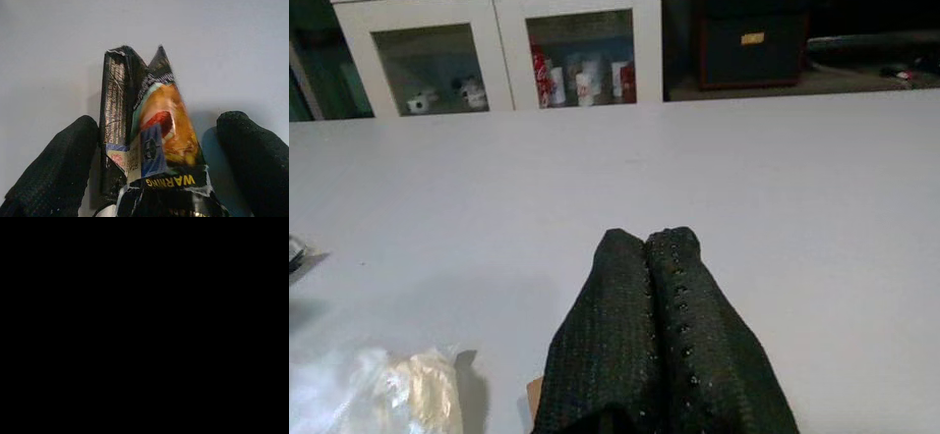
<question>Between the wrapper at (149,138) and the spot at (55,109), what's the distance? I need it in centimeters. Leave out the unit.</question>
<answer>9</answer>
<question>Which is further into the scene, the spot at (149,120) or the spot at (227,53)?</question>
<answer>spot at (227,53)</answer>
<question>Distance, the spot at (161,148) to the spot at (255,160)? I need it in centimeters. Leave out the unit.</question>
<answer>3</answer>
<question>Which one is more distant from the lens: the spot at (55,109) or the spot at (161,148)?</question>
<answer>spot at (55,109)</answer>
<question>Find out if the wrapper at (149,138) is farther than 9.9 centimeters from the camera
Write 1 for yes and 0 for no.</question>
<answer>0</answer>
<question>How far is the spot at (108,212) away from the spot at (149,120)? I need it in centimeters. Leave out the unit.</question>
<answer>4</answer>
